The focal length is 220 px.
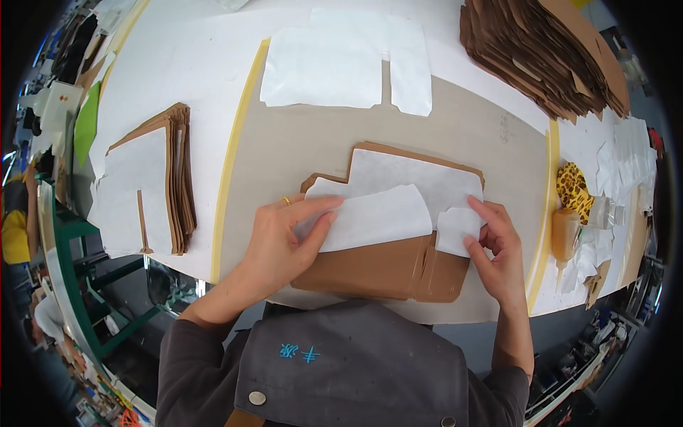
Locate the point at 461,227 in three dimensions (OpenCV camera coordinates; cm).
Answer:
(16.1, 2.4, 24.9)

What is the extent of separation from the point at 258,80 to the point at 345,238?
242 mm

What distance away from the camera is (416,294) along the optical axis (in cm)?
27.4

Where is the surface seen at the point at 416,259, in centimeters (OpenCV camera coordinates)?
(10.4, 6.5, 26.9)

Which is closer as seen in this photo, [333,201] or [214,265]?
[333,201]

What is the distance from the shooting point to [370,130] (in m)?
0.264

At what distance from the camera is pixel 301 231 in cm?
23.2

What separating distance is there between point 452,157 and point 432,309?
0.220 metres

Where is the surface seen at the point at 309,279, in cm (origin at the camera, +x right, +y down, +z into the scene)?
(-3.6, 9.0, 27.0)

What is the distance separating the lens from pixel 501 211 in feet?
0.728

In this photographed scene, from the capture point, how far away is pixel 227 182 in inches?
10.47

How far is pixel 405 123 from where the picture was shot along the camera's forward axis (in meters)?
0.263

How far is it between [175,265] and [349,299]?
0.905ft

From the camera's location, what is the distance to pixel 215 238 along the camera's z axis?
271 millimetres

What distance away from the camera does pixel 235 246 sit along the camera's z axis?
27.2 cm

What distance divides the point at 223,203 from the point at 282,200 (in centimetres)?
10.9

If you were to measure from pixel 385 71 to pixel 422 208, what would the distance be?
191 mm

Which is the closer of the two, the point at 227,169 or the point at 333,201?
the point at 333,201

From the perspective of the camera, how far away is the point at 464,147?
10.43 inches

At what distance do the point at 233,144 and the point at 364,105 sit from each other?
0.593 ft
